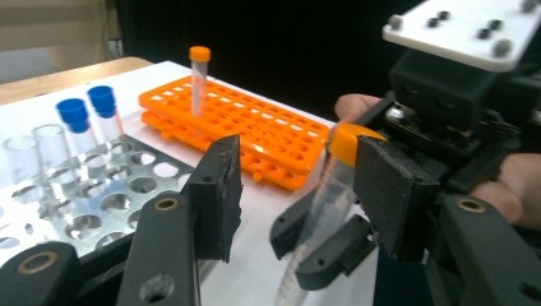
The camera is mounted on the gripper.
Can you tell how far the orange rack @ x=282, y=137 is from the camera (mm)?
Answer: 349 millimeters.
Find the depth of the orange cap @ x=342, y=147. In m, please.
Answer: 0.108 meters.
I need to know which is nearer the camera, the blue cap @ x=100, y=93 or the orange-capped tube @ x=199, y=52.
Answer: The blue cap.
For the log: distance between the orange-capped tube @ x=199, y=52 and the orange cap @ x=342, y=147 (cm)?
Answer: 24.6 centimeters.
